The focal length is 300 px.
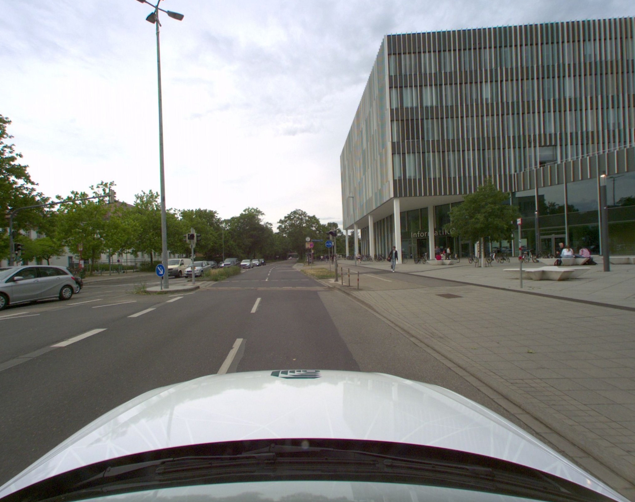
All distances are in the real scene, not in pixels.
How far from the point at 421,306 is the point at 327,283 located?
9.18m

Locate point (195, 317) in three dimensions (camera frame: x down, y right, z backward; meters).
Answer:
(1.77, -3.33, -7.83)

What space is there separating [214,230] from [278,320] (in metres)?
71.2

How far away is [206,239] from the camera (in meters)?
61.2

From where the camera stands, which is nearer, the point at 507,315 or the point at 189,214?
the point at 507,315

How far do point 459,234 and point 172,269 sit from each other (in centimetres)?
2509

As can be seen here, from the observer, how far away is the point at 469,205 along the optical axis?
22197 millimetres

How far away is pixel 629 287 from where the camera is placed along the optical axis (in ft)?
31.9

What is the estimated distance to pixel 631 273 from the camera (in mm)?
12834

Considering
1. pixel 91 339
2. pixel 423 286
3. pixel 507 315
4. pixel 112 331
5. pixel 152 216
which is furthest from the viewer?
pixel 152 216

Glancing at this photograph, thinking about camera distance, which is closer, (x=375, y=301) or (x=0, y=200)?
(x=375, y=301)

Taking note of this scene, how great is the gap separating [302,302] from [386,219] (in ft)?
163

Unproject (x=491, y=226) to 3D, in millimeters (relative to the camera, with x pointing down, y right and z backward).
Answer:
(-1624, 11786, -21852)

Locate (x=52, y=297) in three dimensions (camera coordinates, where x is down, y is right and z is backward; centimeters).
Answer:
(185, -1084, -1127)

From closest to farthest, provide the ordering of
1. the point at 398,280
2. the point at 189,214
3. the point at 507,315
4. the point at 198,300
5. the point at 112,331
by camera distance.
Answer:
the point at 112,331 < the point at 507,315 < the point at 198,300 < the point at 398,280 < the point at 189,214

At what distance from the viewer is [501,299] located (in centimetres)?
877

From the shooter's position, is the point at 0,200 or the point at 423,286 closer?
the point at 423,286

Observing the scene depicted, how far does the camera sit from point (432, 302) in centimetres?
908

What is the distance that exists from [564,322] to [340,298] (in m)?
6.55

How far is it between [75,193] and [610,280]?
39922mm

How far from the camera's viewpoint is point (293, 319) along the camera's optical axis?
293 inches

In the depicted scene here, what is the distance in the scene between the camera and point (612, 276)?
495 inches

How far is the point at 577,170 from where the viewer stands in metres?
34.0
